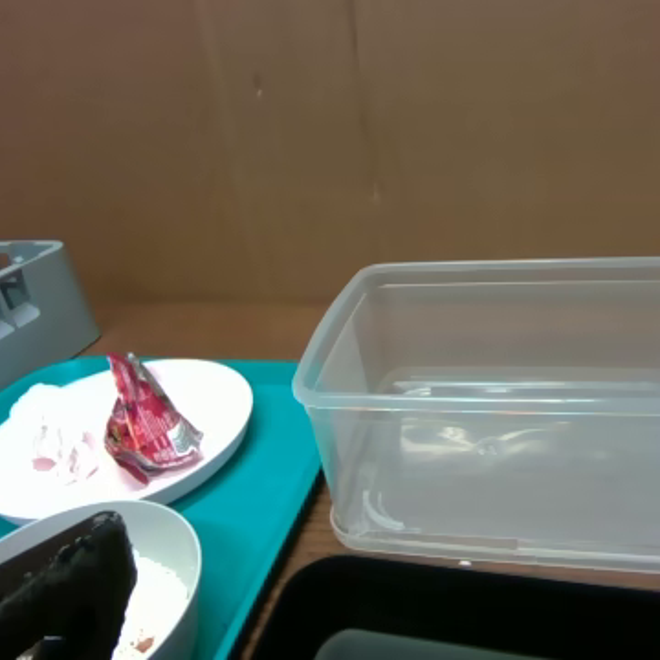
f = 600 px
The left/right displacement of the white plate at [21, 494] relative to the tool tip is 10.0 inches left.
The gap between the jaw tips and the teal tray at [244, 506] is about 12.0 inches.
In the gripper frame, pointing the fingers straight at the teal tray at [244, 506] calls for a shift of 4.2 inches left and 7.3 inches down.
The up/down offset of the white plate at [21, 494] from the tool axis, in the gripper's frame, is 7.2 inches down.
